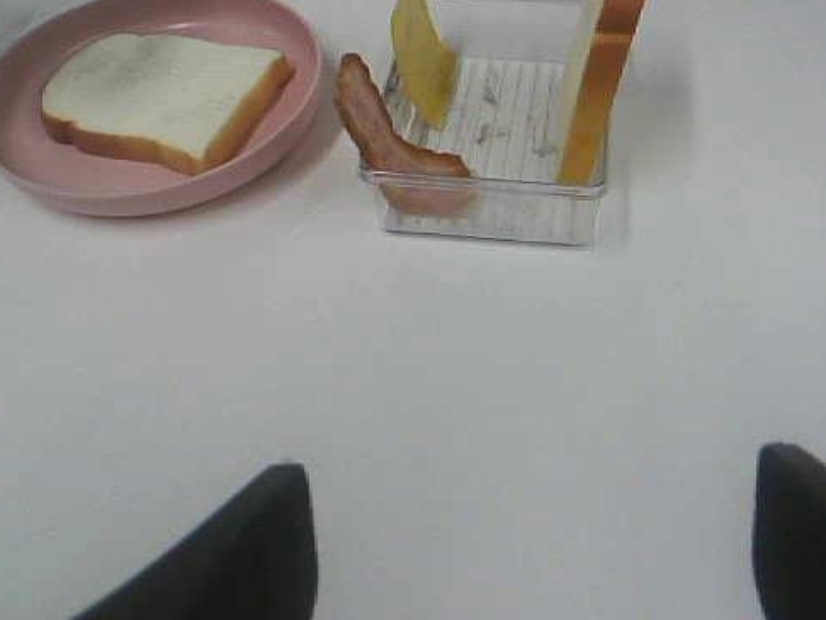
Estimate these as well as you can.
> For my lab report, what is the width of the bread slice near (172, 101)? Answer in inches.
5.0 inches
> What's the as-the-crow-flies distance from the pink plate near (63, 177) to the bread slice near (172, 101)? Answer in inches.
3.0 inches
